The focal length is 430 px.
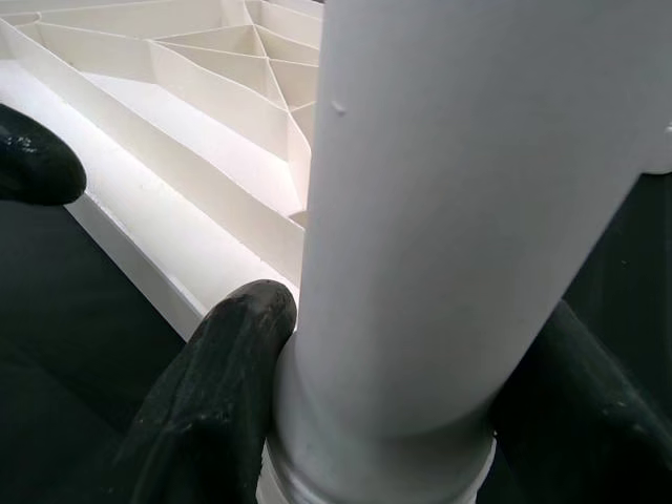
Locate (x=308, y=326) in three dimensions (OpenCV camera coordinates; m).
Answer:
(-0.004, 0.012, 0.061)

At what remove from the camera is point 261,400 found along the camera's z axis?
66 millimetres

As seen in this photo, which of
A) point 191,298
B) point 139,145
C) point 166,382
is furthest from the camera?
point 139,145

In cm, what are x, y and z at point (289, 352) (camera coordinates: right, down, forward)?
(-0.8, 1.8, 7.3)

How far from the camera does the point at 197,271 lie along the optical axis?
0.572ft

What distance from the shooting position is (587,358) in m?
0.061

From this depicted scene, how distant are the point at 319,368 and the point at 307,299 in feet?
0.033

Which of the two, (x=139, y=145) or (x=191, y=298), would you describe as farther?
(x=139, y=145)

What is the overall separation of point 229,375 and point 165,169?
0.184 meters

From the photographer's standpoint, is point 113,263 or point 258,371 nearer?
point 258,371

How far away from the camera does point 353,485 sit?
0.216 feet

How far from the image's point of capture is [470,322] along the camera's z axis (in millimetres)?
52

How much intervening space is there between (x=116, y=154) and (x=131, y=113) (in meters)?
0.025

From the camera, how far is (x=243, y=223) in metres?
0.191

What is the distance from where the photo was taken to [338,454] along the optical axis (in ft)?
0.214

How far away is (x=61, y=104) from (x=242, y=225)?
0.530 feet

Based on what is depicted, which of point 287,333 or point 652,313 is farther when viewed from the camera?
point 652,313

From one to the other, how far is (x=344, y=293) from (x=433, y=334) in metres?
0.012

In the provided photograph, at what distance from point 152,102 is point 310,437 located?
0.881 ft

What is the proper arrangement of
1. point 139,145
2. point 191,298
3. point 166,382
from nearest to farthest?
point 166,382 < point 191,298 < point 139,145

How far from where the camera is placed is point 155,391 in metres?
0.061

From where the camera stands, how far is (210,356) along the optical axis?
0.063m

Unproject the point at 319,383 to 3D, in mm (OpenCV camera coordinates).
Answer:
(-2, 20, 63)
